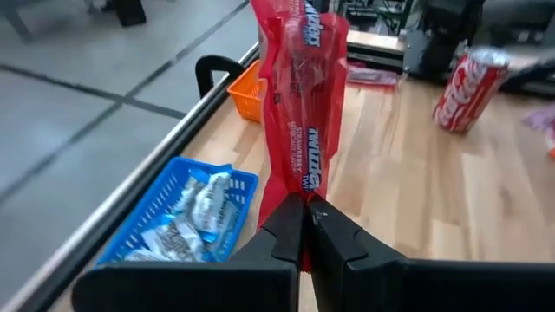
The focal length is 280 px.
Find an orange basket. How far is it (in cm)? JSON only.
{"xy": [247, 98], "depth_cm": 44.2}
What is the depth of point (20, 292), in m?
0.286
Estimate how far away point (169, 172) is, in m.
0.339
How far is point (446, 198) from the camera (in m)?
0.379
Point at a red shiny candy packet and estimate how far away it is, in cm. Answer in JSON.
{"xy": [303, 44], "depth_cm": 10.5}
